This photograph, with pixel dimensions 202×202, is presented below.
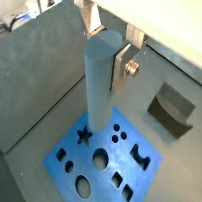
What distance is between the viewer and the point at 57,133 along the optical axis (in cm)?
40.7

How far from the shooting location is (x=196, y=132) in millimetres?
417

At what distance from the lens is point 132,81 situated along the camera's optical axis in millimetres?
503

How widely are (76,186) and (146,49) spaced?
520mm

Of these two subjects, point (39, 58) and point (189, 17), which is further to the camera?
point (39, 58)

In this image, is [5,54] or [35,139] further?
[5,54]

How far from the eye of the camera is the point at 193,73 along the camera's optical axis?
1.688 feet

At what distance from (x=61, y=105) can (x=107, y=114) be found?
32.0 cm

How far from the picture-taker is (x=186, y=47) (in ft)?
0.21

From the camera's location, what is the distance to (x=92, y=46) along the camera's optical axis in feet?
0.39

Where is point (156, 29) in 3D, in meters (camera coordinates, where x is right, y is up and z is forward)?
(0.034, 0.032, 0.071)

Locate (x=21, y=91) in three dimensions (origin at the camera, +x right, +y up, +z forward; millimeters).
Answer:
(-268, 28, 427)

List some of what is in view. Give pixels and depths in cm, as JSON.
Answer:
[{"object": "blue board", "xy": [126, 169], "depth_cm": 31.9}, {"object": "worktop", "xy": [39, 79], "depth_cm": 44.9}]

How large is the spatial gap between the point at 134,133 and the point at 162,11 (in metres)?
0.32

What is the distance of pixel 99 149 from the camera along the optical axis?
34.8cm

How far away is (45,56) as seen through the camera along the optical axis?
48.4 cm

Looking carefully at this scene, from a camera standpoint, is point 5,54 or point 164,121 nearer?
point 164,121

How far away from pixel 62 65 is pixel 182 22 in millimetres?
456
